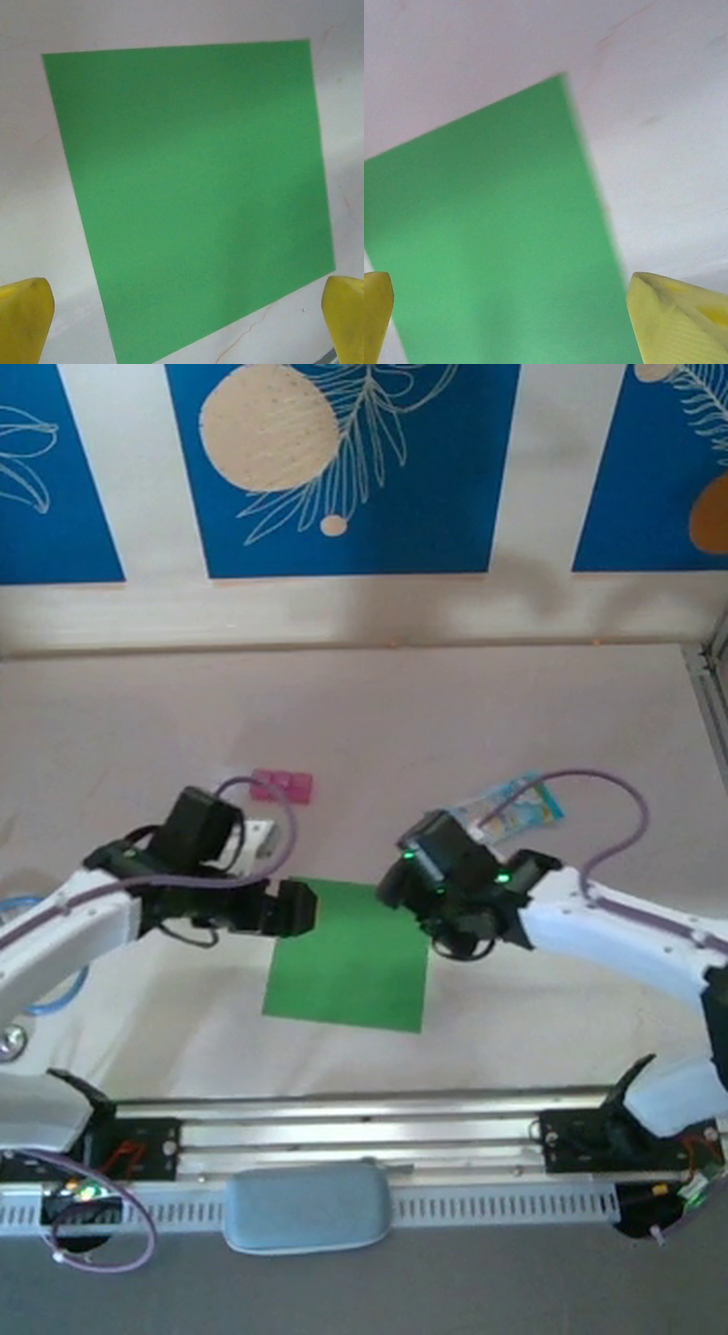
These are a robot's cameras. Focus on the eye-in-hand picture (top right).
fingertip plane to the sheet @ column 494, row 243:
7.7 cm
